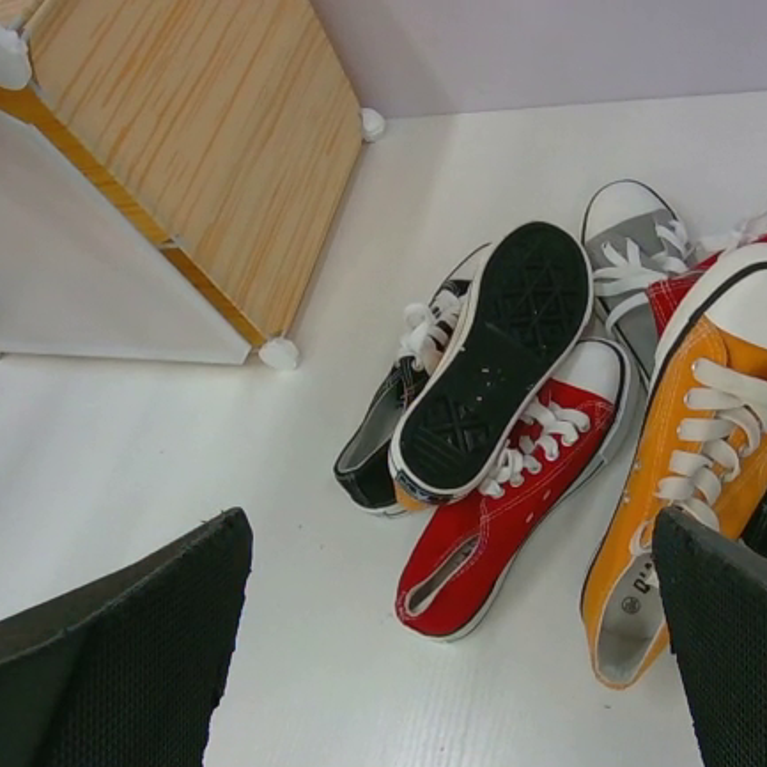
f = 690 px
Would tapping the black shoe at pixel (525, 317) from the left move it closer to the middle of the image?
No
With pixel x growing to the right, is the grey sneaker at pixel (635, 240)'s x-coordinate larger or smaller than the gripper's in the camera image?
Larger
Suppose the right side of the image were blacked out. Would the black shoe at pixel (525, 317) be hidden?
Yes
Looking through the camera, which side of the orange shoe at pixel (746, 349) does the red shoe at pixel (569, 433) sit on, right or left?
Left
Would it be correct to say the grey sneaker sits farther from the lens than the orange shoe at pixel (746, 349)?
Yes
